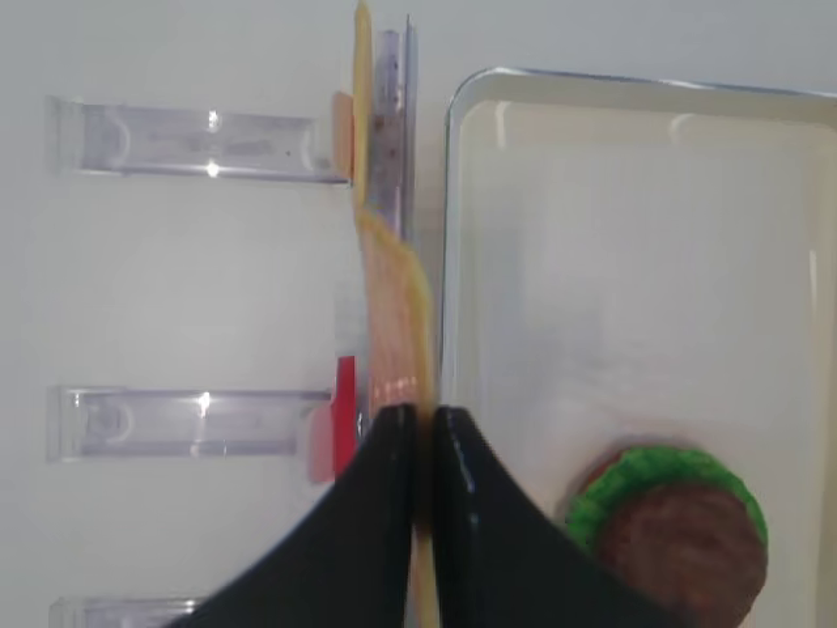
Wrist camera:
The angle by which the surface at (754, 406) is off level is 2 degrees.
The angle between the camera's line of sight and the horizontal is 83 degrees.
